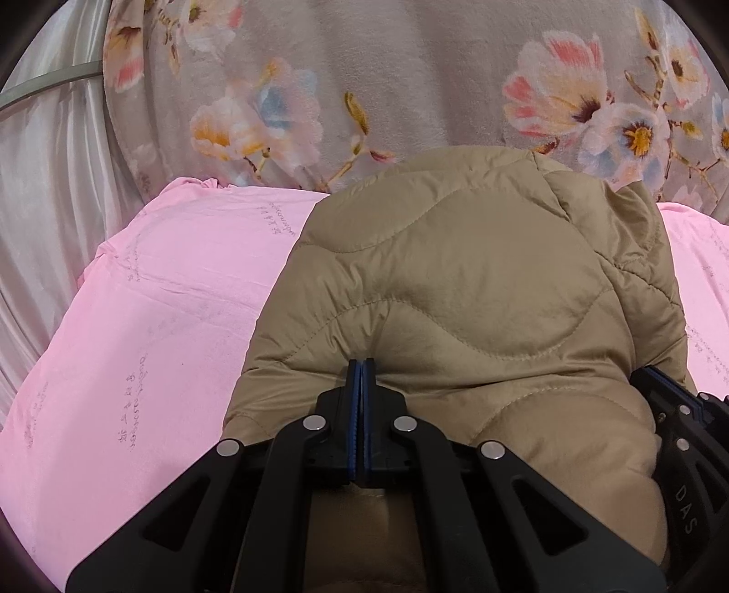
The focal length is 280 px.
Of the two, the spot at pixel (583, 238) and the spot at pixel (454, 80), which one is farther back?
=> The spot at pixel (454, 80).
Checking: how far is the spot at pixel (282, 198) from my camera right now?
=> Approximately 40.0cm.
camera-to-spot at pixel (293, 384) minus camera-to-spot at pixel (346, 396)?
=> Approximately 2.3cm.
